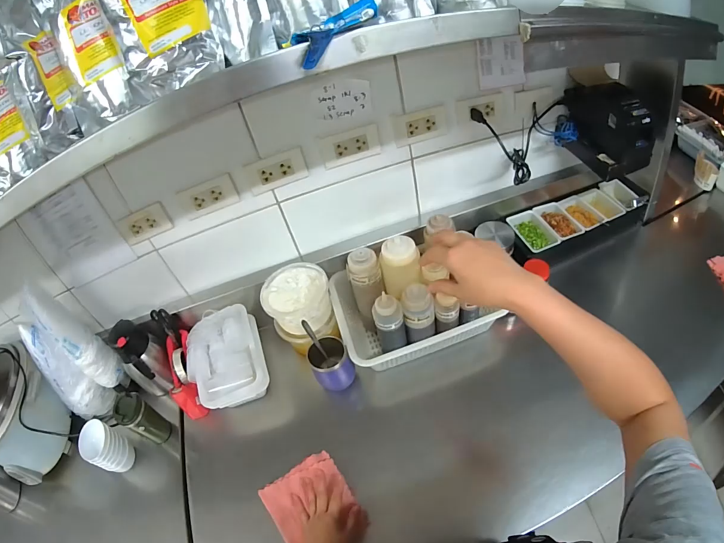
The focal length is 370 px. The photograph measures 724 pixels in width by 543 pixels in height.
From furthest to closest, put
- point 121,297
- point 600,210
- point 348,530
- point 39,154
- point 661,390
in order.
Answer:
point 600,210 > point 121,297 > point 348,530 > point 39,154 > point 661,390

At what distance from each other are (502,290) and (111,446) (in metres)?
0.827

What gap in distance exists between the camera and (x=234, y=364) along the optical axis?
690mm

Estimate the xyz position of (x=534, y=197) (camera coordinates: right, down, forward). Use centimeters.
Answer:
(47.2, -19.7, 91.1)

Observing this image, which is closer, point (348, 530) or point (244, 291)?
point (348, 530)

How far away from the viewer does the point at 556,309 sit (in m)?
0.356

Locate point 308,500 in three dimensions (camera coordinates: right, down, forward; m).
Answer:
(-0.092, 0.403, 0.551)

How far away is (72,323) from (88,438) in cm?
27.8

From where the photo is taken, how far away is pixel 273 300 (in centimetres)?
74.7

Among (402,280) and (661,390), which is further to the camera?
(402,280)

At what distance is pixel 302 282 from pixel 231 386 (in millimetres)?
268

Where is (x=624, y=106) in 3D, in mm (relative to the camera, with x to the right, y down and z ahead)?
(564, -344, 578)

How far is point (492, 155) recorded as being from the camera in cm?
80.5

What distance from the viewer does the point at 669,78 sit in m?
0.562

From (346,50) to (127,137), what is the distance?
23.7cm

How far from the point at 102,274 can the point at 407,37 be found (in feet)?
2.677

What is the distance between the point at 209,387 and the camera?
710mm

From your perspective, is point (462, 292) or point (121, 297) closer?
point (462, 292)

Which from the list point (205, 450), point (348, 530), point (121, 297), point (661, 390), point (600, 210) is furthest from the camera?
point (600, 210)

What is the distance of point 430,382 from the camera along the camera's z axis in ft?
2.642

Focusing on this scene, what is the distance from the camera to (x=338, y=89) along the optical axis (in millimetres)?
620

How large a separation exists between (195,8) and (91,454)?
0.851 metres

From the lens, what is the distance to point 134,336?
728 mm
